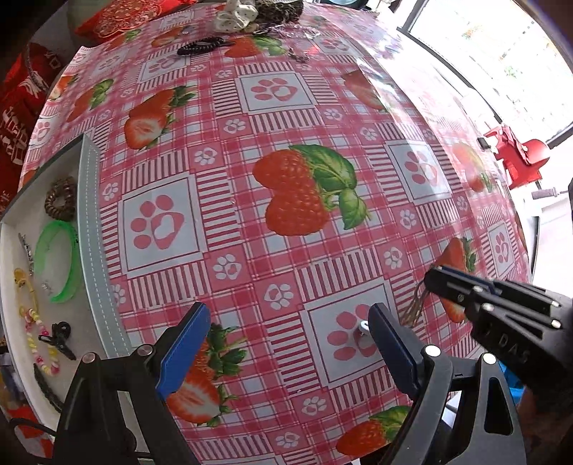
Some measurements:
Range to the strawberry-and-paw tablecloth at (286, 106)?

Its depth is about 18.7 cm.

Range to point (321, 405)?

Its depth is about 13.8 cm.

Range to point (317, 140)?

Its depth is about 18.2 cm.

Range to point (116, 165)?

Its depth is about 15.3 cm.

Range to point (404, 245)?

Its depth is about 17.2 cm.

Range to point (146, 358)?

Its depth is about 6.5 cm.

